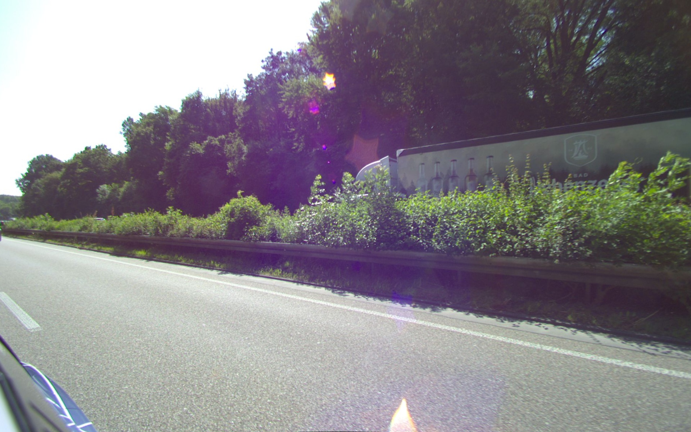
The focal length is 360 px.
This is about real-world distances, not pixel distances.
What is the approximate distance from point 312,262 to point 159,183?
5283 cm

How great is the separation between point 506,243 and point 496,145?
8116mm

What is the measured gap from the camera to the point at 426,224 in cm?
712

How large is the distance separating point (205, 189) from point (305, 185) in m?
18.2

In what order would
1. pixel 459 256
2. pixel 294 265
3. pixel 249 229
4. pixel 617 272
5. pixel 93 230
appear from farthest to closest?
pixel 93 230 > pixel 249 229 > pixel 294 265 > pixel 459 256 > pixel 617 272

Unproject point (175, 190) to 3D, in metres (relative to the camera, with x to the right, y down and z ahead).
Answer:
(-21.25, -3.08, 46.27)

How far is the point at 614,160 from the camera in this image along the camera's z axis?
424 inches

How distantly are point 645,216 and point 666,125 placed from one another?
7591mm

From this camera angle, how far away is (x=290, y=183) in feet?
117

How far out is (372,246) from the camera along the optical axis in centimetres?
731

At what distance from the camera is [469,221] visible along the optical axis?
6526 mm

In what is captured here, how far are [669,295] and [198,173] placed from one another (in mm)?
42925

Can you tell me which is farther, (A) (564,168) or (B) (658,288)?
(A) (564,168)

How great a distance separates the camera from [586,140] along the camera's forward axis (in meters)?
11.2

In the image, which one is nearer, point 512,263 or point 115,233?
point 512,263

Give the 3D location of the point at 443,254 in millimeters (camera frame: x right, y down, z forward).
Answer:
(1868, 696, 6457)

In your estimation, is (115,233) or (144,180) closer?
(115,233)

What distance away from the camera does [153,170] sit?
54.3 meters

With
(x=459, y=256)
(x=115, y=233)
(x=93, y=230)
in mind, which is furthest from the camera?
(x=93, y=230)

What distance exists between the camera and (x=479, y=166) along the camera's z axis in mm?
13395

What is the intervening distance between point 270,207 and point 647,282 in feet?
32.4

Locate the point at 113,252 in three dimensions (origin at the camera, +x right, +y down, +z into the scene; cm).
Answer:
(-1041, 168, 1645)

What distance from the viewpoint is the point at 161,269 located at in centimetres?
1082
